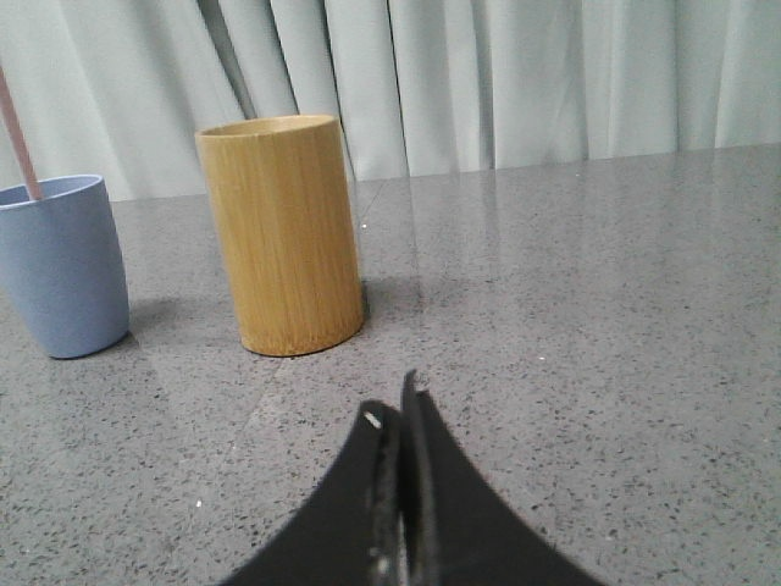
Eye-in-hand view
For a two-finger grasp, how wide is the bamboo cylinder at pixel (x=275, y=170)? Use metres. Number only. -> 0.076
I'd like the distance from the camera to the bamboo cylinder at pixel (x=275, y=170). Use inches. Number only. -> 12.5
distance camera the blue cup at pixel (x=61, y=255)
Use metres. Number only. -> 0.358
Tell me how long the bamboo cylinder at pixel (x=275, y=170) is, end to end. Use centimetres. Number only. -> 15.0
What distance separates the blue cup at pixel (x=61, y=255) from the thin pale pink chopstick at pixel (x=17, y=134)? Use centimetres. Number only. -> 7.2
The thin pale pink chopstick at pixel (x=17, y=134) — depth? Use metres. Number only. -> 0.324
